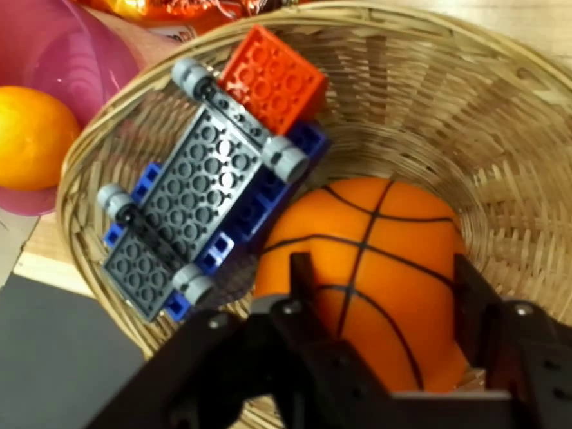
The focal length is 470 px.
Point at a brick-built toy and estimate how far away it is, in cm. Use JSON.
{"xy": [200, 208], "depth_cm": 15.9}
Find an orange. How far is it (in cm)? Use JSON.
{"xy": [20, 126], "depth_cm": 23.2}
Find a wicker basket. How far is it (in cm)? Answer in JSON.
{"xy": [461, 116], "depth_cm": 17.4}
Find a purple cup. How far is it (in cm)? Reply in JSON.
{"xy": [34, 44], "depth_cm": 26.5}
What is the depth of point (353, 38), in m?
0.16
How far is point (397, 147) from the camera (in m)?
0.20
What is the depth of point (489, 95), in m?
0.16
